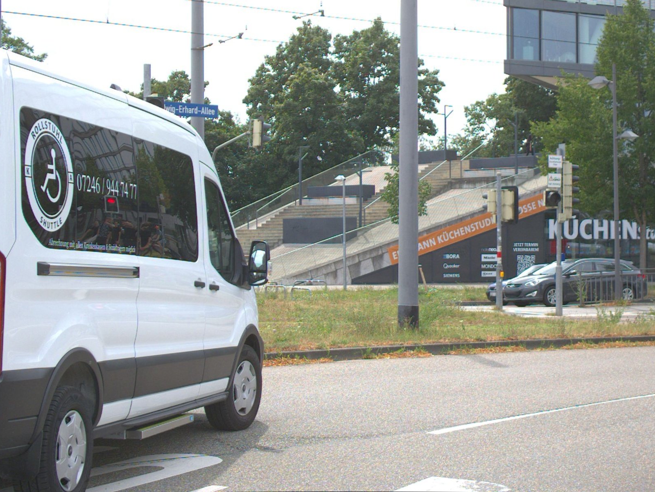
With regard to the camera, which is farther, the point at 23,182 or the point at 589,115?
the point at 589,115

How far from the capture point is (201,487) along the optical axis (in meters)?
9.05

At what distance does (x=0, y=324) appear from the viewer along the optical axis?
22.0 feet

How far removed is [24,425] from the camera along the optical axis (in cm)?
675

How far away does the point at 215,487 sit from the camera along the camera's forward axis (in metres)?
9.05

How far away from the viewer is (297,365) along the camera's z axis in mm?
16735

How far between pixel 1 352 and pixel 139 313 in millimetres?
1932

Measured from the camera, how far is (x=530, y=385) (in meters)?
15.5

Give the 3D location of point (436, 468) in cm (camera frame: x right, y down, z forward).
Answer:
(77, 157, 996)

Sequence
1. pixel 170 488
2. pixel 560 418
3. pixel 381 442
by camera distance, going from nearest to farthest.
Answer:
1. pixel 170 488
2. pixel 381 442
3. pixel 560 418

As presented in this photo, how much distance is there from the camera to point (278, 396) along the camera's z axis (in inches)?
553

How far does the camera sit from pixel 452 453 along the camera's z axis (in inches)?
424

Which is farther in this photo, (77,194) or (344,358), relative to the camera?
(344,358)

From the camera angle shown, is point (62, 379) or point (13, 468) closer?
point (13, 468)

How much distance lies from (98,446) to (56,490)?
835mm

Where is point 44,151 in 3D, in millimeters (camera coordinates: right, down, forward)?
(-1453, -483, 7204)

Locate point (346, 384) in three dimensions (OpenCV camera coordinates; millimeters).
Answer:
(204, 1488, 15223)

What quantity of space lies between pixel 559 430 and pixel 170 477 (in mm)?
4094

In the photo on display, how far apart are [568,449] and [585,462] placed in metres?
0.64

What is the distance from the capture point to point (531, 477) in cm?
983

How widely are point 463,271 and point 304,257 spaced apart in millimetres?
7383

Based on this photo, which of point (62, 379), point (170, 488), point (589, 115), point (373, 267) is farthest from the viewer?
point (373, 267)

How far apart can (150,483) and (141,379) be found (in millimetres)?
895
